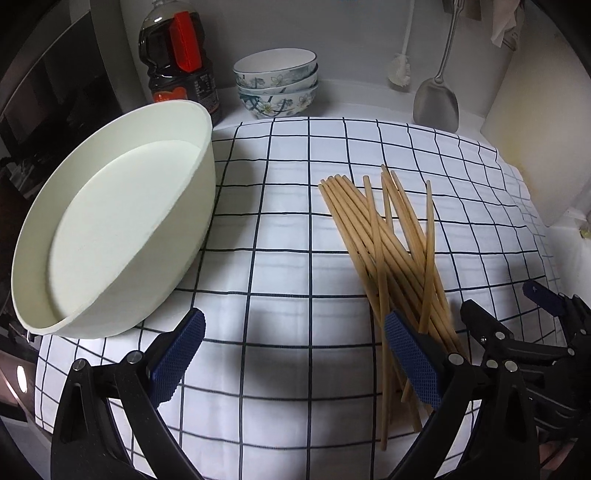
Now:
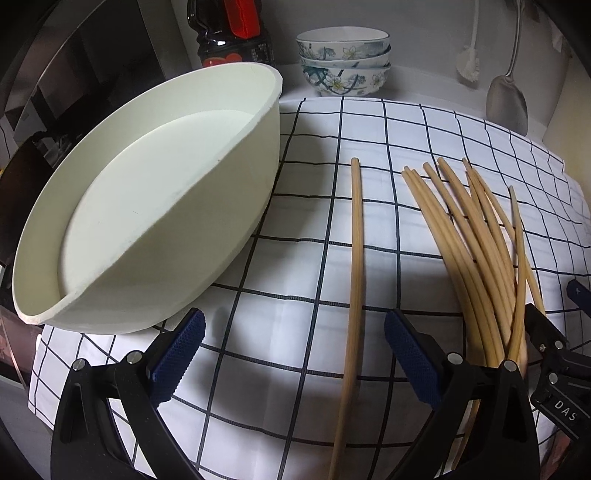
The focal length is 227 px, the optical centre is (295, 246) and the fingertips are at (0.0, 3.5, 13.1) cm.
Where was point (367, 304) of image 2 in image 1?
[288, 292]
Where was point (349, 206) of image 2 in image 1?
[273, 220]
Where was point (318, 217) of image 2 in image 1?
[249, 231]
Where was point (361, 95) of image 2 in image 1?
[290, 115]
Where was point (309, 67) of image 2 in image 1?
[244, 94]
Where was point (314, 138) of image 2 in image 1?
[247, 162]
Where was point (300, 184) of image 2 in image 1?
[235, 204]
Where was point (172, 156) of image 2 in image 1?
[134, 186]
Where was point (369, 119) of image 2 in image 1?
[294, 139]
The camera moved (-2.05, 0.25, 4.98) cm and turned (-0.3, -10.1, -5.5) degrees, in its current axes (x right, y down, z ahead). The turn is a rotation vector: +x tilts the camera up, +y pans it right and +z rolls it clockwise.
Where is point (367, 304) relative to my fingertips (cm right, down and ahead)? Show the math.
Match in image 1: (288, 292)
Lens distortion: too large to triangulate
Estimated depth ≈ 12.1 cm
Right of the camera ≈ 4.1 cm
Down from the camera ≈ 3.2 cm
Offset = (right, down, depth) - fingertips = (4.1, 3.2, 12.1) - (0.0, 3.5, 13.1) = (4.1, -0.3, -1.0) cm
If I closed now, would that point be between the fingertips? maybe
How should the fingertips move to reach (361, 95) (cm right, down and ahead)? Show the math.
Match in image 1: (290, 115)
Lens distortion: too large to triangulate
Estimated depth ≈ 22.3 cm
Right of the camera ≈ 8.0 cm
Down from the camera ≈ -18.4 cm
Offset = (right, down, depth) - fingertips = (8.0, -18.4, 22.3) - (0.0, 3.5, 13.1) = (8.0, -21.9, 9.2) cm
If I closed now, would that point be between the fingertips? no
